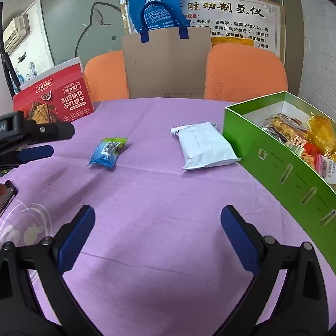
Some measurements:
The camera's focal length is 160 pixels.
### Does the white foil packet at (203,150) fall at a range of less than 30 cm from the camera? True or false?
true

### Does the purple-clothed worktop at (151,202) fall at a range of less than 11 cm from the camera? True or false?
false

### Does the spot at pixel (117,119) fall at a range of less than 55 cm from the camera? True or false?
true

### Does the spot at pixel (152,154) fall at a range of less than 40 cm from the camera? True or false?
true

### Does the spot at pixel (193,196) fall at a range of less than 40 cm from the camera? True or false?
true

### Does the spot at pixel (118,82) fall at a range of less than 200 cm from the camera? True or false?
true

